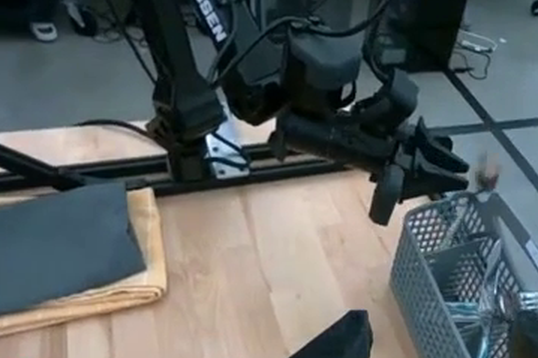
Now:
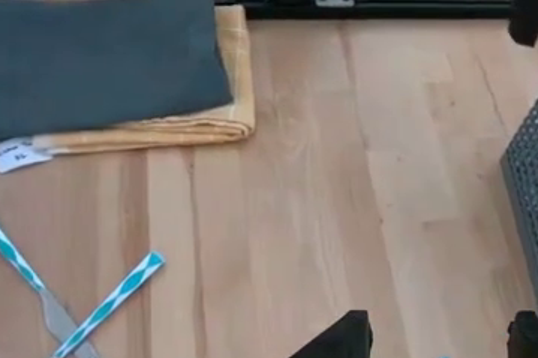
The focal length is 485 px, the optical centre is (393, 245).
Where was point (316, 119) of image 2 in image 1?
[223, 272]
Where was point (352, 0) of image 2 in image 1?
[248, 170]
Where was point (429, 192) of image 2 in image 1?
[329, 320]
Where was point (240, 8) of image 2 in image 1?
[149, 190]
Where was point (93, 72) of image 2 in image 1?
[14, 262]
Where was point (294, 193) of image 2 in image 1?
[206, 341]
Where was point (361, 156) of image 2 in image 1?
[266, 298]
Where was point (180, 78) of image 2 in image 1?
[96, 256]
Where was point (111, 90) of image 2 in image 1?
[31, 276]
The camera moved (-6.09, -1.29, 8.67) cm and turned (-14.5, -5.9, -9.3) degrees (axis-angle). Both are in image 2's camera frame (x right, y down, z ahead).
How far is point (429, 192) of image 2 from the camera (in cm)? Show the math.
Match in image 1: (329, 320)
Lens distortion: small
With the camera's turn undone = (329, 320) rotated by (14.5, 5.9, 9.3) degrees = (378, 190)
Parallax in x = 378 - 429 = -51 px
Pixels from centre = 378 - 393 = -15 px
Depth = (focal length * move right - pixels from centre * move ahead) / parallax = (485 * (-6.09) - (-15) * 8.67) / (-51) = (-2953.65 - (-130.05)) / (-51) = -2823.6 / (-51) = 55.4 cm
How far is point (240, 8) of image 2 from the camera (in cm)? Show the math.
Match in image 1: (149, 190)
Lens distortion: small
With the camera's turn undone = (149, 190) rotated by (14.5, 5.9, 9.3) degrees = (216, 28)
Parallax in x = 216 - 240 = -24 px
Pixels from centre = 216 - 393 = -177 px
Depth = (focal length * move right - pixels from centre * move ahead) / parallax = (485 * (-6.09) - (-177) * 8.67) / (-24) = (-2953.65 - (-1534.59)) / (-24) = -1419.06 / (-24) = 59.1 cm
